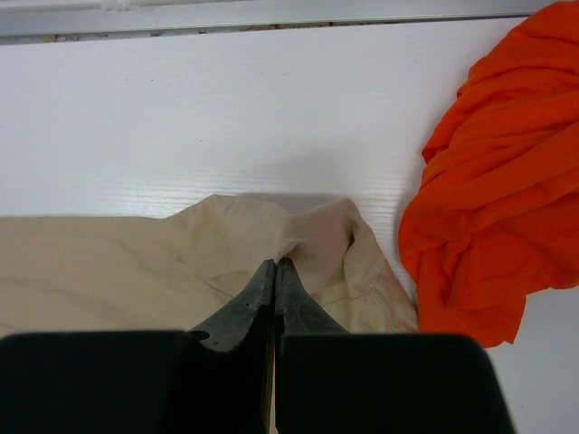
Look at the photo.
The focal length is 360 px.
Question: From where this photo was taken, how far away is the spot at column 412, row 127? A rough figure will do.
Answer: 0.28 metres.

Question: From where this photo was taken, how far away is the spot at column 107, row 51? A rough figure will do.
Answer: 0.31 metres.

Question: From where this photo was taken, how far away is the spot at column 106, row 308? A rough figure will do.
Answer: 0.32 metres.

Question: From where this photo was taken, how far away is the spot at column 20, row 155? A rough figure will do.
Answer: 0.33 metres.

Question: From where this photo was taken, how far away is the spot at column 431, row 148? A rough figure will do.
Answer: 0.26 metres.

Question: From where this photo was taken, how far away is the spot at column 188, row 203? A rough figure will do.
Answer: 0.31 metres.

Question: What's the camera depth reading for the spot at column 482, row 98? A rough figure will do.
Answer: 0.23 metres.

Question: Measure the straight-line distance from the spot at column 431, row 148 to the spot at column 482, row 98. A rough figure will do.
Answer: 0.05 metres.

